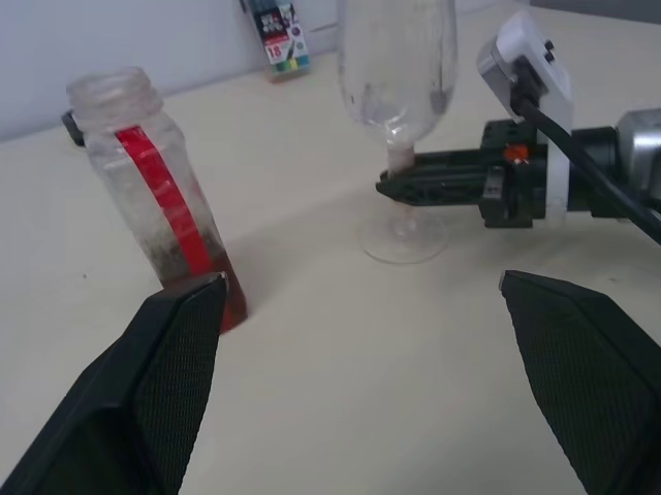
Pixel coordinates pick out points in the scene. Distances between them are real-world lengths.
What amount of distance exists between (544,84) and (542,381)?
0.500 feet

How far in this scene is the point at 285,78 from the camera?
638 mm

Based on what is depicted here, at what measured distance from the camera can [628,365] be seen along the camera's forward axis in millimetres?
61

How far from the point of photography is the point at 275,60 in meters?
0.602

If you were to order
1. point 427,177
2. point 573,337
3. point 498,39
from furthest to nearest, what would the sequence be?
point 427,177 → point 498,39 → point 573,337

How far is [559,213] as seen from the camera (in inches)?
8.47

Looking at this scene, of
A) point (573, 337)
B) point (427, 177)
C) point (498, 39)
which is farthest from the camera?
point (427, 177)

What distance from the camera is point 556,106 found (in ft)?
0.624

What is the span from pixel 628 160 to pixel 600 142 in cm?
1.7

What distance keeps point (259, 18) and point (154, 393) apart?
644 millimetres

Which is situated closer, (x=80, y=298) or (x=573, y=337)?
(x=573, y=337)

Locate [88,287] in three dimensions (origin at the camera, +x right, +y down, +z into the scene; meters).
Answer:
(-0.190, 0.030, 0.316)

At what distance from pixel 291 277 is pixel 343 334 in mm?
65

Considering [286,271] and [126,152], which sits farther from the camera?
[286,271]

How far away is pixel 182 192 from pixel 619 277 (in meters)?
0.267

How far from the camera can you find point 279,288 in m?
0.290

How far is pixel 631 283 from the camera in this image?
0.252 meters

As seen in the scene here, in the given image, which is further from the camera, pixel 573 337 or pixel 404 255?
pixel 404 255

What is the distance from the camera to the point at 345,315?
265 mm

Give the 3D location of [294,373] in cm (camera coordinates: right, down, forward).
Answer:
(-2.1, 7.3, 23.7)

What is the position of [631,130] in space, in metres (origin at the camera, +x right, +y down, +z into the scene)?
(0.147, -0.058, 0.197)

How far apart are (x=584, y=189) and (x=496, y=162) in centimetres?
4.6

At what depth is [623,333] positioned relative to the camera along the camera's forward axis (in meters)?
0.066
